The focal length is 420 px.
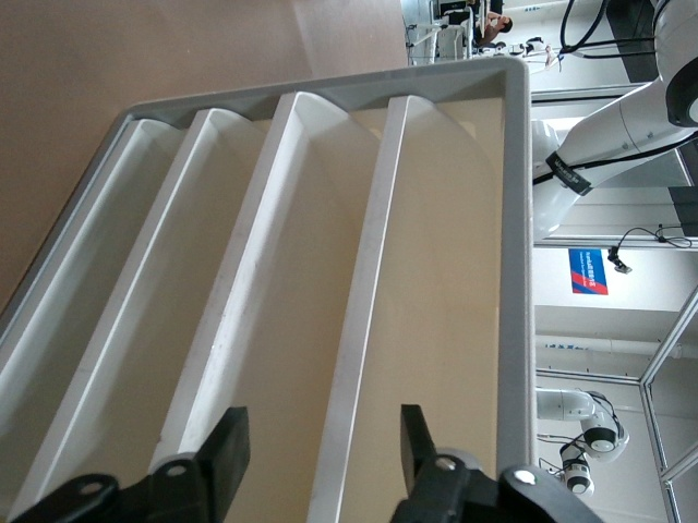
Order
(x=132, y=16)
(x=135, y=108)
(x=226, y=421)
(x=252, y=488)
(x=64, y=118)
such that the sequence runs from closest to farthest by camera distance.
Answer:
(x=226, y=421)
(x=252, y=488)
(x=64, y=118)
(x=135, y=108)
(x=132, y=16)

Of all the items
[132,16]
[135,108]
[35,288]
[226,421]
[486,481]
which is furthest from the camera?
[132,16]

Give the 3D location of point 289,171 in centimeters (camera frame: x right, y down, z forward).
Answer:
(-3.6, -5.4, 24.0)

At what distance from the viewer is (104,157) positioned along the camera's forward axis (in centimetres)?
29.3

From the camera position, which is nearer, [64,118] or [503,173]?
[503,173]

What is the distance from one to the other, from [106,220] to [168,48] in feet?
0.599

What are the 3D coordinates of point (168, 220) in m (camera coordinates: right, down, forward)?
(-0.109, -0.027, 0.249)

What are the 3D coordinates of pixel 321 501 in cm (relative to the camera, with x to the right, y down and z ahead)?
(-1.1, 8.4, 14.9)

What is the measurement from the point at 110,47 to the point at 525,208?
31.7 cm

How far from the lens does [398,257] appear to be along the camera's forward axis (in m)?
0.213

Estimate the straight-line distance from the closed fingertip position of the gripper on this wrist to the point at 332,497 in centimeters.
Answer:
2.5

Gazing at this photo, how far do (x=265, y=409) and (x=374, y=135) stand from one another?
0.171 m

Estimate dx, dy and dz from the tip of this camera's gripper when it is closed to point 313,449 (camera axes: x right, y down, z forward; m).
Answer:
(-0.007, 0.022, 0.028)

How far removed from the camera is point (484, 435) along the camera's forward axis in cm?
17.9

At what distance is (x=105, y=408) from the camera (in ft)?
0.683

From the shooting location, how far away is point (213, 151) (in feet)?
0.912

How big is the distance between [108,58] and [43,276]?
16.9 centimetres

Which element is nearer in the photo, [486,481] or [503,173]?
[486,481]

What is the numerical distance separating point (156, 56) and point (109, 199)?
0.152 metres

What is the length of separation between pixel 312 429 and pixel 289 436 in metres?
0.011

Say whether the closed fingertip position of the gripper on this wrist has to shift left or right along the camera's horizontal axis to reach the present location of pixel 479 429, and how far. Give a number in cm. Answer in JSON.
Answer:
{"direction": "right", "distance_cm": 6.5}

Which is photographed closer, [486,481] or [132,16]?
[486,481]

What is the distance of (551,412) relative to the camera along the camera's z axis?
1.433 metres

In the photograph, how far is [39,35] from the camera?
0.864 ft

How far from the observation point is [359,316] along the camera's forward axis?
18.0 cm

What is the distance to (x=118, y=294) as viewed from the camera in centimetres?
22.6

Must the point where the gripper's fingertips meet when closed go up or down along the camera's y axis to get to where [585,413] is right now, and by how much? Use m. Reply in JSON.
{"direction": "down", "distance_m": 0.431}
